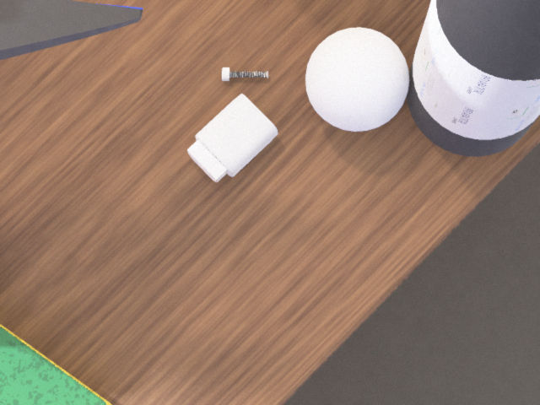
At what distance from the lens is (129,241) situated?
739mm

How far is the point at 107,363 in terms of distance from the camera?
72.6cm

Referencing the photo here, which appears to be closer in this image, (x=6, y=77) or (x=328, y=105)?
(x=328, y=105)

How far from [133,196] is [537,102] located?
23.3 cm

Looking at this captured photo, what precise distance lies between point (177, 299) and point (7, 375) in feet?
0.334

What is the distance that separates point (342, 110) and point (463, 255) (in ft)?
2.287

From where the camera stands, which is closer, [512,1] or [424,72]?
[512,1]

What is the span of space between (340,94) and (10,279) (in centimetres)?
21.0

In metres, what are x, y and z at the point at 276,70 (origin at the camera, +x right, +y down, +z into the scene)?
(0.004, -0.076, 0.757)

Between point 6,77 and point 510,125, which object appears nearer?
point 510,125

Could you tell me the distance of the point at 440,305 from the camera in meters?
1.366

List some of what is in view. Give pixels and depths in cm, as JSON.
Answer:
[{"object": "plug", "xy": [232, 139], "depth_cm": 73.1}, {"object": "ball", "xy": [357, 79], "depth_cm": 69.8}]

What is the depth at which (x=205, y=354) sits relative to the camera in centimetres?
72.6

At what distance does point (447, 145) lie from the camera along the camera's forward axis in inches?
28.98

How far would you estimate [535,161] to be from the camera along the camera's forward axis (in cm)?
139.5

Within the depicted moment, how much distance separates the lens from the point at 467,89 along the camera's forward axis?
24.90 inches

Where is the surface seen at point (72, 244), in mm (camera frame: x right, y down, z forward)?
(-110, 23, 739)

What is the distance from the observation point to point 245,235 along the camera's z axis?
2.423 ft
